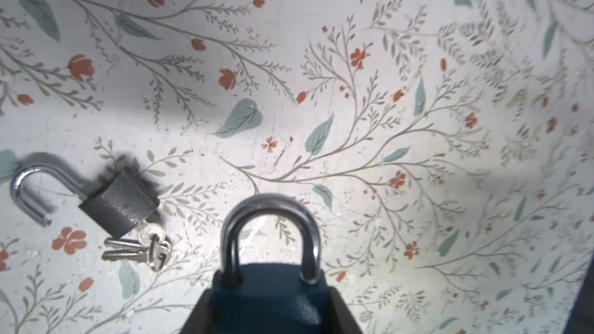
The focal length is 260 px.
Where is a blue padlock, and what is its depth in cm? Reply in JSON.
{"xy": [271, 299], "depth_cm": 7.7}
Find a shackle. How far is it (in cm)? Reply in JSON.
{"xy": [265, 204], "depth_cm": 7.9}
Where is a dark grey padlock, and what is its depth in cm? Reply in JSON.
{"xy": [123, 202], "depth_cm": 14.7}
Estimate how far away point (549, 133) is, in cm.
28.6
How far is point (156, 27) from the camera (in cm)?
14.5
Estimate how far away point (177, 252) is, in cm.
17.7
